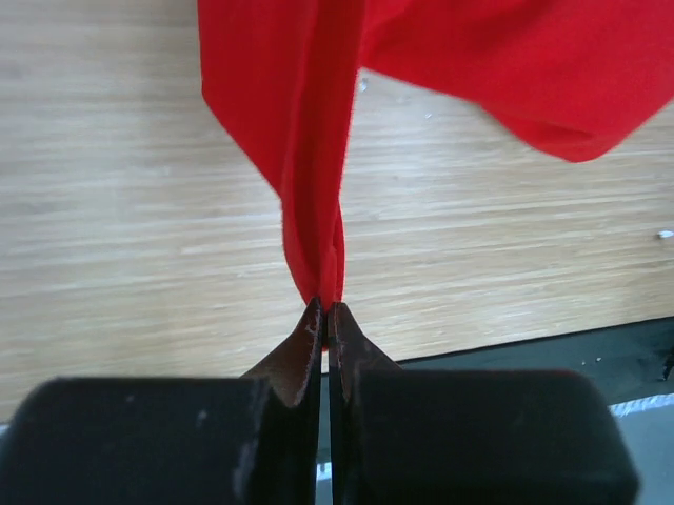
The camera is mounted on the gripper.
Prompt: Okay, point <594, 299> versus point <493, 95>: which one's closer to the camera?
Response: Point <493, 95>

Prompt: Please compute the straight-line distance between point <42, 143> and point <55, 126>. Answer in millimetres.
Response: 11mm

Prompt: I want the one farther from the camera, point <127, 78> or point <560, 366>.
Response: Point <560, 366>

